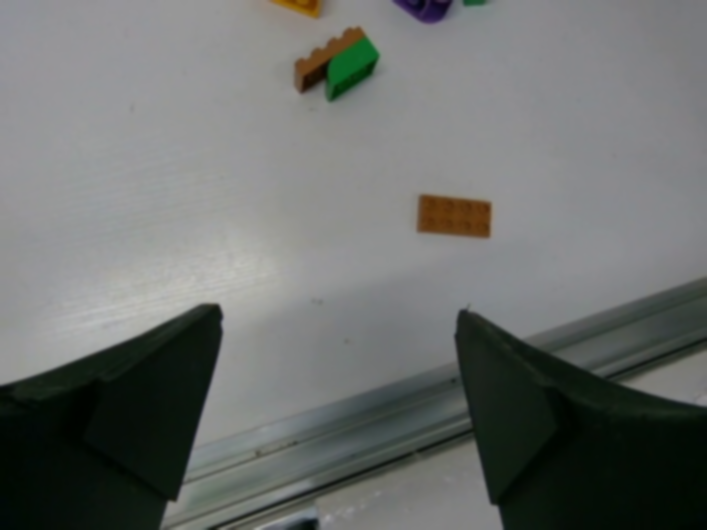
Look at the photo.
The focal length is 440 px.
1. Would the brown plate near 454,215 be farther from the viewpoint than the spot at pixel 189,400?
yes
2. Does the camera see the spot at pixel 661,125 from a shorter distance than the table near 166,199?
no
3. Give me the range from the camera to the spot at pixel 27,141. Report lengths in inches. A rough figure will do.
I'd say 13 inches.
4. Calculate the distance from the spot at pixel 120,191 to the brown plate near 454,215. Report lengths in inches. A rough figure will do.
I'd say 11 inches.
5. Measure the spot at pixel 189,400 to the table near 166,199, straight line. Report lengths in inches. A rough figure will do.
I get 10 inches.
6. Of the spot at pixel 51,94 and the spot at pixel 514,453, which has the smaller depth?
The nearer one is the spot at pixel 514,453.
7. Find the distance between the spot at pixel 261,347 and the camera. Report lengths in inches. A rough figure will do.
I'd estimate 14 inches.
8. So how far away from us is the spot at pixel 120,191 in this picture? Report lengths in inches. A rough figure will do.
13 inches from the camera.
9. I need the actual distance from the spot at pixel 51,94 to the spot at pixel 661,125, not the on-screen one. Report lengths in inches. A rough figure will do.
It comes to 21 inches.
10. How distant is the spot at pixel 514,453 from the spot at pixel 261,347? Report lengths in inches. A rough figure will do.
My estimate is 11 inches.
